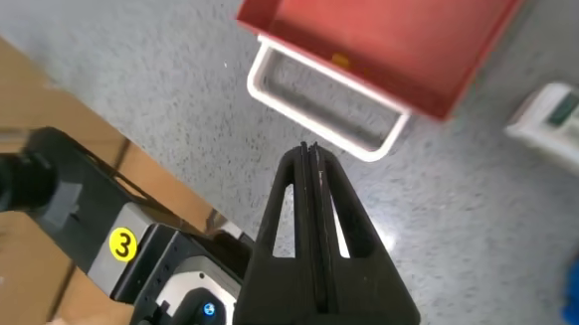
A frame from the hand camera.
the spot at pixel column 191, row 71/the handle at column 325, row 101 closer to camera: The handle at column 325, row 101
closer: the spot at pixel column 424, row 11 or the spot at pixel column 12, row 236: The spot at pixel column 424, row 11
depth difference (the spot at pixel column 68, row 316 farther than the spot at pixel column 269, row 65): 134.2 centimeters
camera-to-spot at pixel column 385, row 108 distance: 30.8 centimeters
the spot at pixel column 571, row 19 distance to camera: 25.7 centimeters
